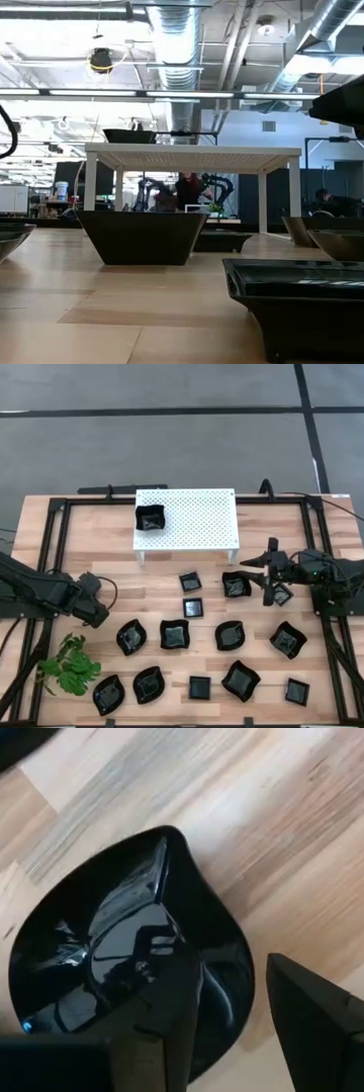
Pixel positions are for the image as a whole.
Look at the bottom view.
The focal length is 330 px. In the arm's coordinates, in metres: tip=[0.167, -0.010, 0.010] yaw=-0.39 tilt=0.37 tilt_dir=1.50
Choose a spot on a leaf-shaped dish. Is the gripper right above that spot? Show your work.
Leaf-shaped dish: at (122, 956)
Spot straight below the gripper: (234, 969)
Offset right in the picture ≈ -0.037 m
Offset up in the picture ≈ 0.005 m
Picture right, in the arm's axes = (cos(yaw), sin(yaw)) = (cos(-0.39), sin(-0.39)) = (0.925, -0.380)
Picture up, in the arm's axes = (-sin(yaw), cos(yaw)) = (0.380, 0.925)
Move = offset right × picture right + offset up × picture up = -0.037 × (0.925, -0.380) + 0.005 × (0.380, 0.925) = (-0.032, 0.019) m
Goal = tip + move = (0.167, -0.010) + (-0.032, 0.019) = (0.135, 0.009) m
Length of the move = √((-0.032)² + 0.019²) = 0.037 m
Lined up (within 0.02 m)? 0.037 ≥ 0.02, so no
